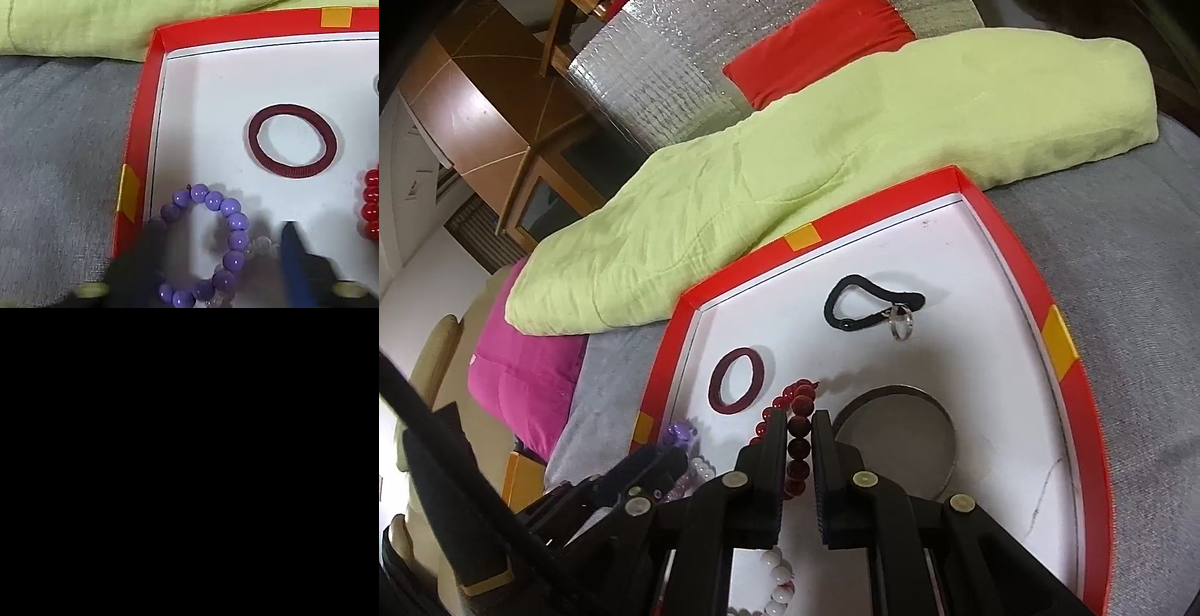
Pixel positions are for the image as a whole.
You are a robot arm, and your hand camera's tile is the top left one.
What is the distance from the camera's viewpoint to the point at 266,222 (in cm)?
14.6

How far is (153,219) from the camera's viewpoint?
0.160 meters

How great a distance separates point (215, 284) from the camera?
12.5 centimetres

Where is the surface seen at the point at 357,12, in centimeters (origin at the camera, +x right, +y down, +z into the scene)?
(12.5, -10.8, 20.1)

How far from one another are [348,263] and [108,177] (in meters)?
0.138

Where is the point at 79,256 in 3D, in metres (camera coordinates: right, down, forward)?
(-0.060, 0.054, 0.159)

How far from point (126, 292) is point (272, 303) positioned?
0.072m

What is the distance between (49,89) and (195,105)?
0.131 m

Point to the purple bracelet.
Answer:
(211, 249)

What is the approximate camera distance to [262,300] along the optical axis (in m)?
0.125

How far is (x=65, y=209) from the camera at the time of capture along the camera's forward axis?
0.583 feet

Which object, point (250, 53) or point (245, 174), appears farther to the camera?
point (250, 53)

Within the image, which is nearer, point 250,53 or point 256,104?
point 256,104

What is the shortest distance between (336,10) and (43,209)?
0.244 m

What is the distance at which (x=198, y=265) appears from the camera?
0.140 metres

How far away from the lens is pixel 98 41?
0.225 m

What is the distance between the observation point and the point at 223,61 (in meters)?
0.222

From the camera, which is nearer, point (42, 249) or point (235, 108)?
point (42, 249)
